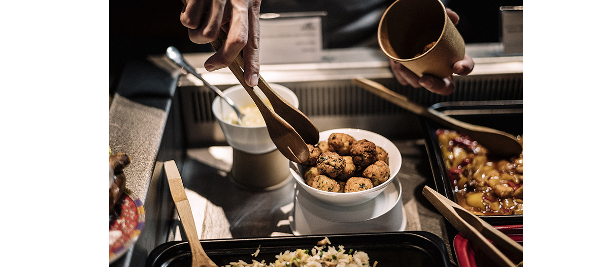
A ruler laid along the wooden serving utensil seen at 471,130 would read about 28.8 cm.
Between the wooden serving utensil seen at 471,130 and the wooden tongs seen at 280,117, the greater distance from the camera belongs to the wooden serving utensil.
The picture puts the black serving tray seen at 476,117 at a depth of 83.2 cm.
The segment joining the white ceramic bowl seen at 360,194 and the black serving tray seen at 476,117 has a length of 31.3 cm.
